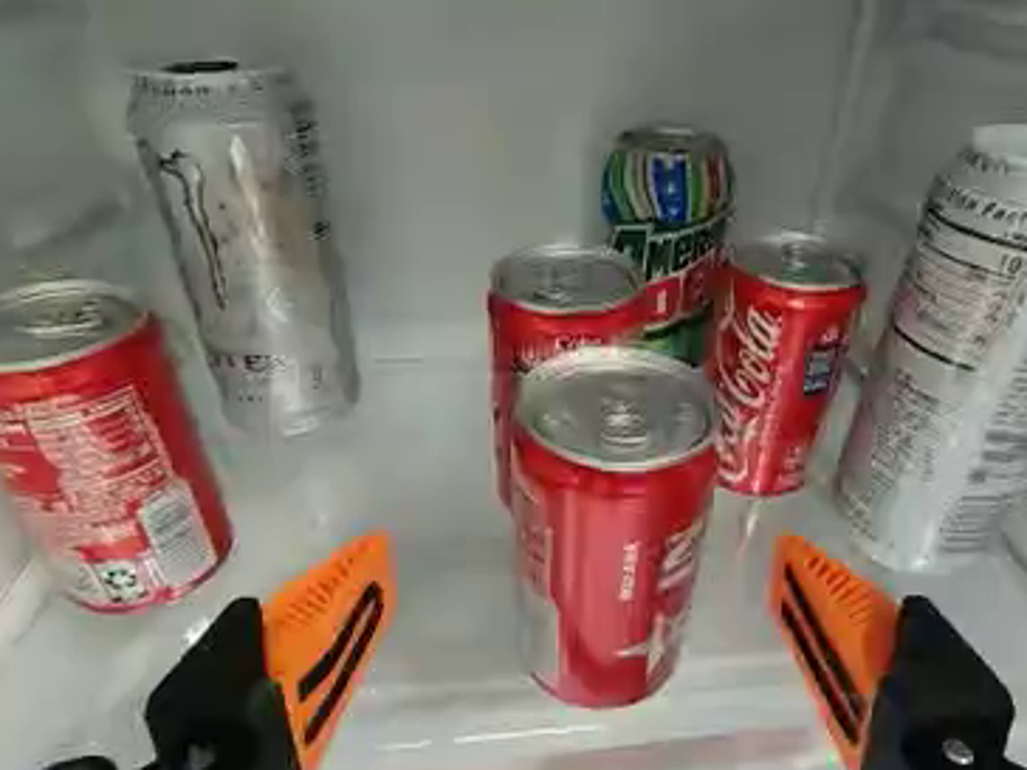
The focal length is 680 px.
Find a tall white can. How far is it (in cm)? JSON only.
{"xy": [252, 260], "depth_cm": 26.5}
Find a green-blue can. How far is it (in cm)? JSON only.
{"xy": [670, 221], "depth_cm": 32.3}
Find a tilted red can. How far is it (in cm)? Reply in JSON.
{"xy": [94, 466], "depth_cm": 20.1}
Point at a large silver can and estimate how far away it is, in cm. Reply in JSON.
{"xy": [1000, 356], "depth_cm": 20.7}
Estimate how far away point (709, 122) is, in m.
0.359
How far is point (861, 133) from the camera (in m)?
0.359
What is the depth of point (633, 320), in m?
0.237
